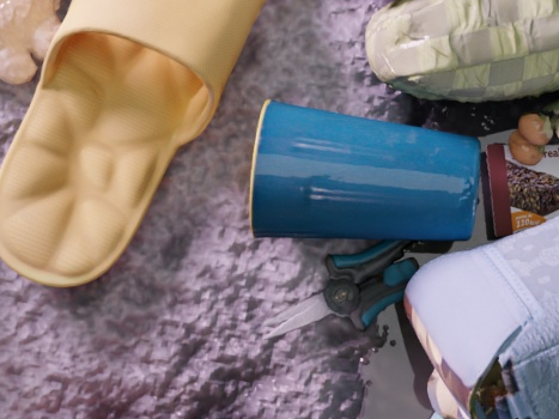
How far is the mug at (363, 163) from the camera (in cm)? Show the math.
Endpoints: (250, 172), (479, 177)
Real span ~ 12.9 cm
Apparent span = sqrt((479 - 250)**2 + (177 - 172)**2) = 229 px
Focal length ~ 1100 px
Distance from the camera = focal length * real span / apparent span = 1100 * 12.9 / 229 = 62.0 cm
